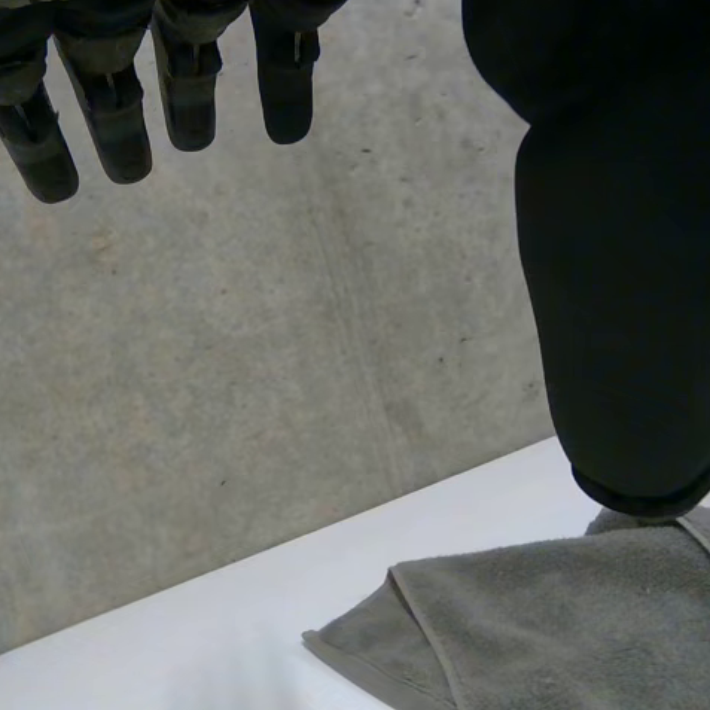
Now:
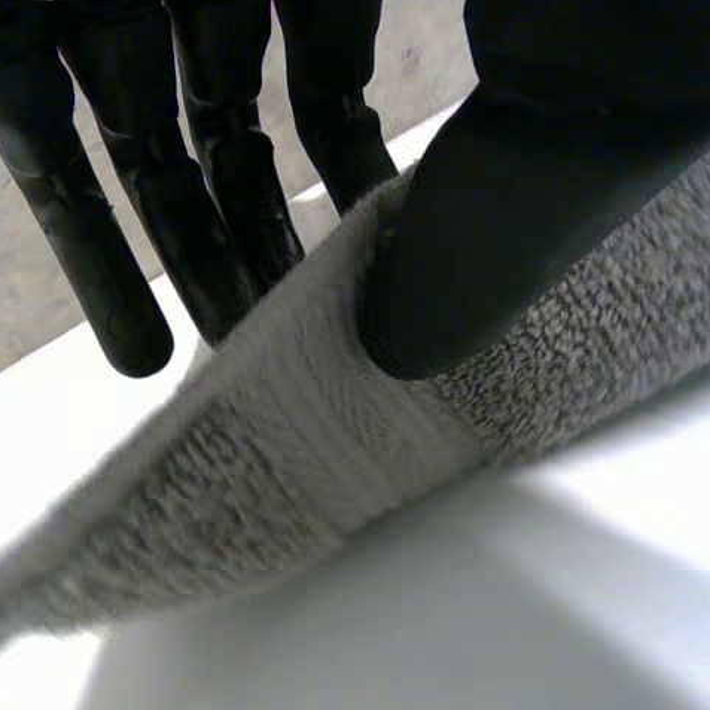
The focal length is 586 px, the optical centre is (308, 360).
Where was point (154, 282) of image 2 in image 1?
[271, 553]
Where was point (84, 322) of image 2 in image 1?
[205, 575]
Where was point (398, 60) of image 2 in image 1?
[520, 390]
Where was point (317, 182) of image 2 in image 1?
[429, 483]
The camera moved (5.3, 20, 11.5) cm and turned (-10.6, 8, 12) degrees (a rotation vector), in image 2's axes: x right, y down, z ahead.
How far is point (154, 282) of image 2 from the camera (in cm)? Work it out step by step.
In image 1: (271, 553)
Lens distortion: small
With the camera's turn undone = (271, 553) rotated by (10.6, -8, -12) degrees = (220, 453)
Parallax in y = 453 − 282 = 171 px
Pixels from centre = 453 − 360 = 93 px
Depth = (focal length × move down − pixels from centre × move ahead) / parallax = (586 × 20 − 93 × 11.5) / 171 = (11720 − 1069.5) / 171 = 10650.5 / 171 = 62.3 cm
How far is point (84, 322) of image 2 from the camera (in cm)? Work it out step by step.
In image 1: (205, 575)
Lens distortion: small
With the camera's turn undone = (205, 575) rotated by (10.6, -8, -12) degrees = (162, 488)
Parallax in y = 488 − 322 = 166 px
Pixels from centre = 488 − 360 = 128 px
Depth = (focal length × move down − pixels from centre × move ahead) / parallax = (586 × 20 − 128 × 11.5) / 166 = (11720 − 1472) / 166 = 10248 / 166 = 61.7 cm
